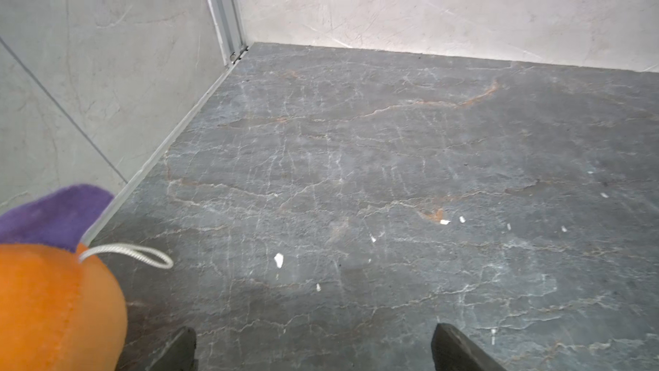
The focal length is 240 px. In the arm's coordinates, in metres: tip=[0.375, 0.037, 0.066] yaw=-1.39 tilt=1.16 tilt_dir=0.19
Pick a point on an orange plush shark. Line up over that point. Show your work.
Orange plush shark: at (35, 319)
Spot straight below the gripper: (316, 368)
Error right in the image ≈ -0.097 m
Error up in the image ≈ 0.004 m
Image right, in the arm's axes = (cos(yaw), sin(yaw)) = (cos(-1.39), sin(-1.39)) = (0.180, -0.984)
Image up, in the arm's axes = (-sin(yaw), cos(yaw)) = (0.984, 0.180)
Move = error right × image right + error up × image up = -0.097 × (0.180, -0.984) + 0.004 × (0.984, 0.180) = (-0.014, 0.096) m
Target = tip + move = (0.375, 0.037) + (-0.014, 0.096) = (0.361, 0.133) m
Distance to move = √((-0.014)² + 0.096²) = 0.097 m
Already lined up (within 0.02 m)? 0.097 ≥ 0.02, so no
